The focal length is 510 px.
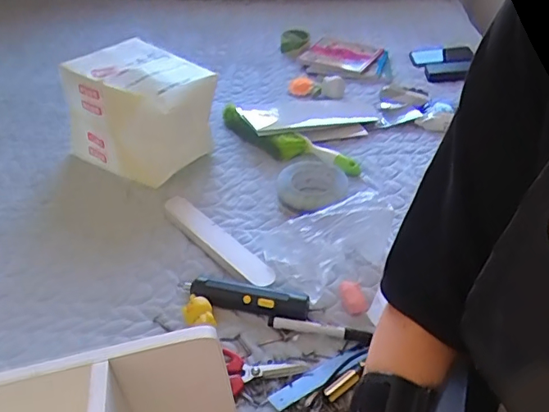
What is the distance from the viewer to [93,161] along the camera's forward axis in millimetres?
932

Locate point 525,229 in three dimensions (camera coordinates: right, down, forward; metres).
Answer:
(0.112, 0.010, 0.226)

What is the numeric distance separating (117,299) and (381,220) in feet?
1.27

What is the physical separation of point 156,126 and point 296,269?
14.33 inches

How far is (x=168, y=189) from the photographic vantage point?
0.87m

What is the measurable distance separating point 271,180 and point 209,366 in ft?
1.83

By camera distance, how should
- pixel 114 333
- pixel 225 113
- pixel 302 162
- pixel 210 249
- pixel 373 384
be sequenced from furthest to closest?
pixel 225 113 > pixel 302 162 > pixel 210 249 > pixel 114 333 > pixel 373 384

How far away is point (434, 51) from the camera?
1381mm

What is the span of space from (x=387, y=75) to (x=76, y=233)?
32.41 inches

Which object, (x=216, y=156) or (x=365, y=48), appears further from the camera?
(x=365, y=48)

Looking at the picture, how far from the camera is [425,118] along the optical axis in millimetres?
1083

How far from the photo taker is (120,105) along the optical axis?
854 mm

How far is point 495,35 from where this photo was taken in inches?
10.10

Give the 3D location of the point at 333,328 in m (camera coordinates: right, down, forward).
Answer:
(0.076, 0.156, 0.648)

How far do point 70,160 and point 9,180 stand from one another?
11.2 centimetres

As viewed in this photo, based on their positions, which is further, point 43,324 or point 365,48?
point 365,48

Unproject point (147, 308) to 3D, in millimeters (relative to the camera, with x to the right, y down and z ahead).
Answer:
(-173, 139, 692)

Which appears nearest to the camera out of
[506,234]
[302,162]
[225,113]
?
[506,234]

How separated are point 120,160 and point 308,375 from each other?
532 mm

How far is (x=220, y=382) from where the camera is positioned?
0.41 meters

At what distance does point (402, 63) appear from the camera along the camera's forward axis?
1326 millimetres

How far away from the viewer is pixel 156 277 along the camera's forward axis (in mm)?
723

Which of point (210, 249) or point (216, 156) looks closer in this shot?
point (210, 249)
